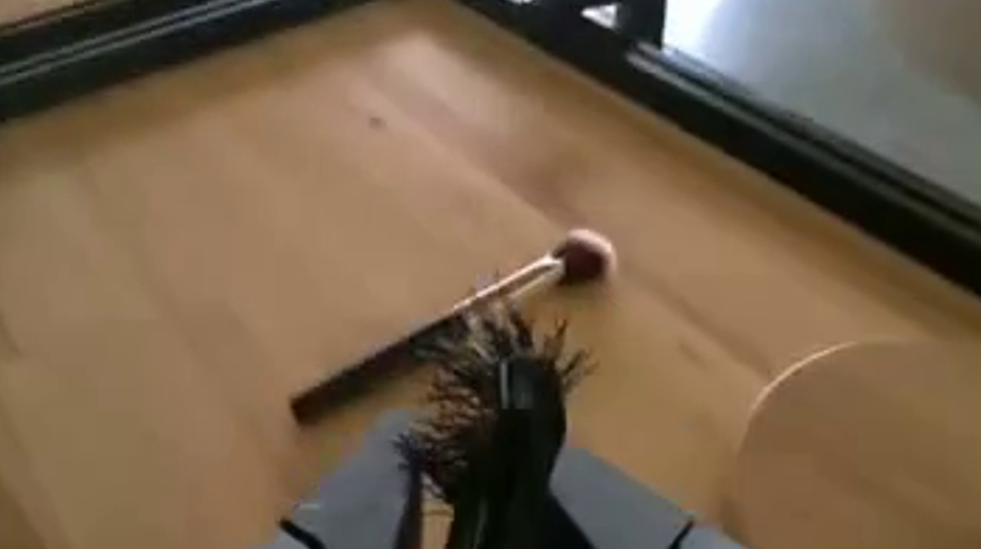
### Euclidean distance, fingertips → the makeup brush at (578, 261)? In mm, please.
It measures 254 millimeters.

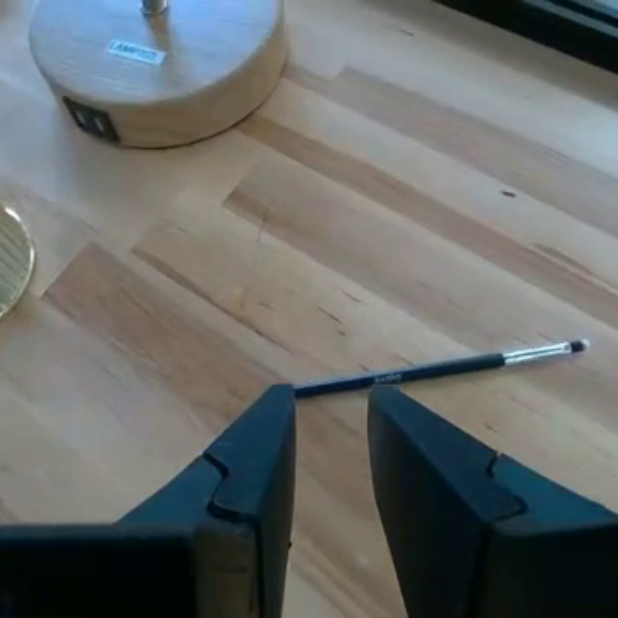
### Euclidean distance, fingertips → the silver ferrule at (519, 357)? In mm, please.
It measures 168 millimeters.

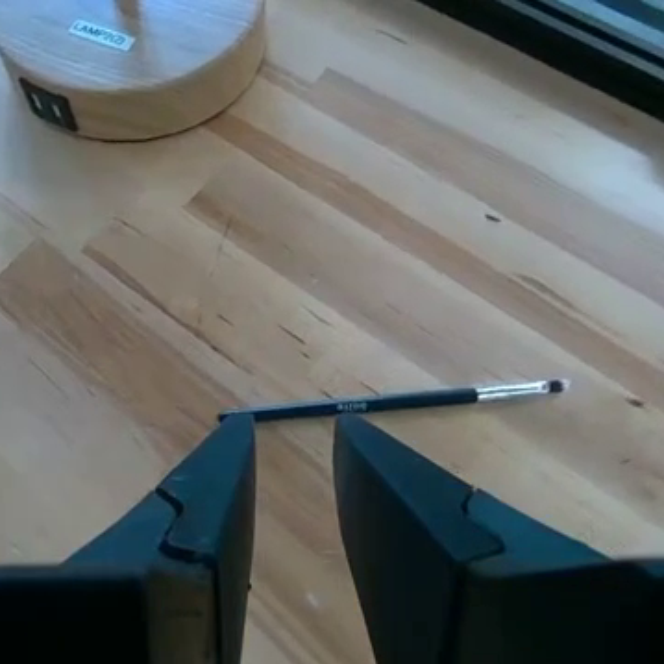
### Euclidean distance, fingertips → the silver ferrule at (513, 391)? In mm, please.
It measures 173 millimeters.

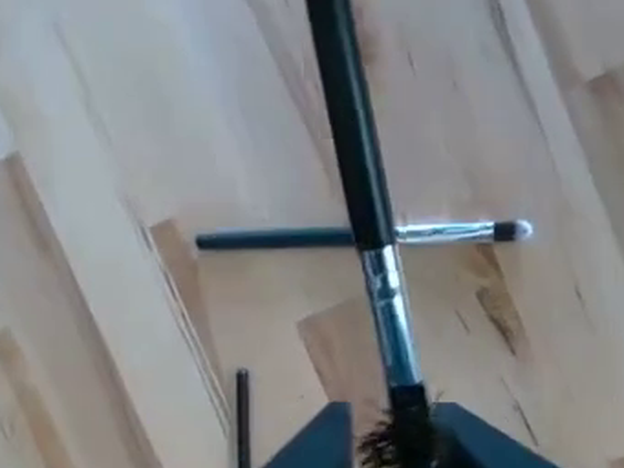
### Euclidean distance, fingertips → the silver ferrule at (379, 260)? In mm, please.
It measures 35 millimeters.

